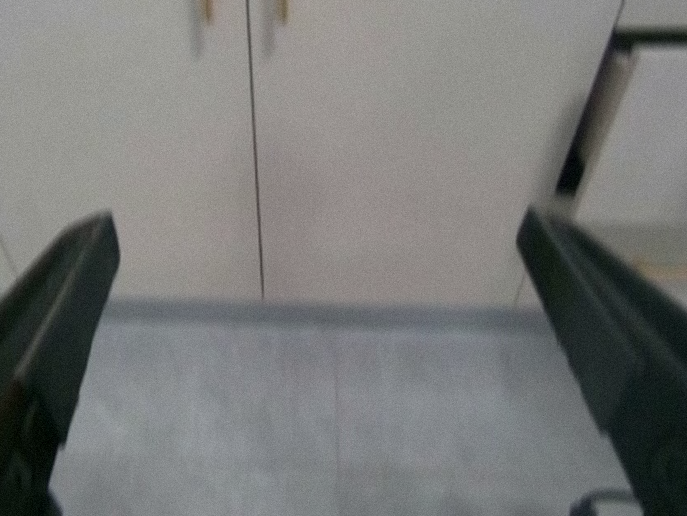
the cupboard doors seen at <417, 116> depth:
66.6 cm.
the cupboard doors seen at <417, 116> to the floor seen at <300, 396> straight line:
46.7 cm.
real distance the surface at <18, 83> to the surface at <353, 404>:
64.8 cm.
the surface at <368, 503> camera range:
76.7 cm.
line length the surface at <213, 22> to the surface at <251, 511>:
62.4 cm.
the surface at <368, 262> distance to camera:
81.5 cm.
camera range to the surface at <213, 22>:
57.1 cm.
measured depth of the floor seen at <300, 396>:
86.5 cm.
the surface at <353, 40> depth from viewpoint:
60.0 cm.
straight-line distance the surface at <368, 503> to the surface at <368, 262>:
34.0 cm.
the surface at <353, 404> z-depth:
86.6 cm.
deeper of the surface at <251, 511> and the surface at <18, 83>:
The surface at <251, 511>.
